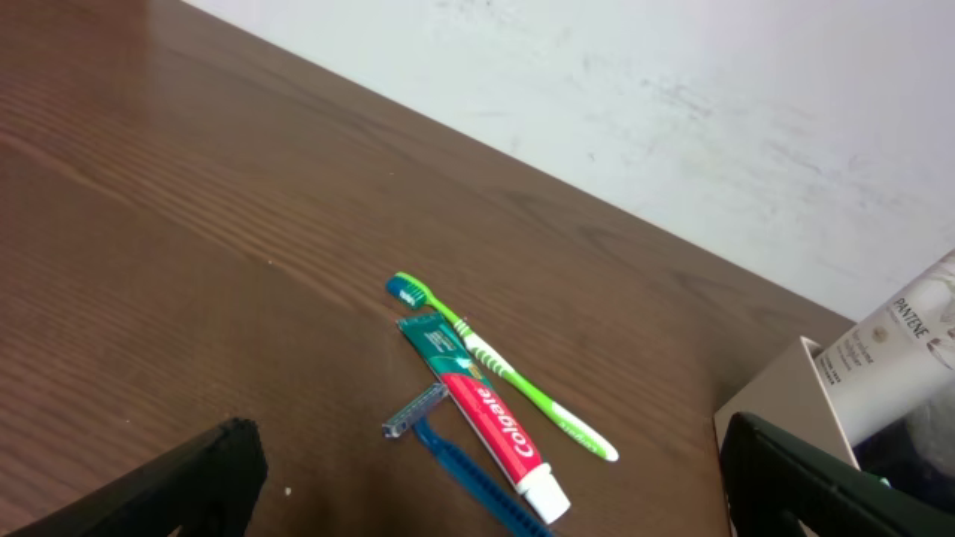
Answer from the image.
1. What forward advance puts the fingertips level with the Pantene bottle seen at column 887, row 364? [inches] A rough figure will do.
5
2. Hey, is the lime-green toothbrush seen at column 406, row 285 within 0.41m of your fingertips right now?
yes
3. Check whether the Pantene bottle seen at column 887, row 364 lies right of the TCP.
yes
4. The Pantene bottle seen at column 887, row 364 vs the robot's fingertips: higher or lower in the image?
higher
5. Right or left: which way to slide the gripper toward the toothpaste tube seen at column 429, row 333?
left
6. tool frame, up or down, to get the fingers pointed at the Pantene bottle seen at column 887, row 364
down
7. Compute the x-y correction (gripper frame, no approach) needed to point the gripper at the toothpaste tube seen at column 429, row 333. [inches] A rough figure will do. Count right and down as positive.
(-1, 4)
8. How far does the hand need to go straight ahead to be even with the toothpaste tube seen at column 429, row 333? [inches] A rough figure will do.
7
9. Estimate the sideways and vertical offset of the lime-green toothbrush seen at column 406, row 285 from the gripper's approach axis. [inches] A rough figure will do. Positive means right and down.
(-2, 3)
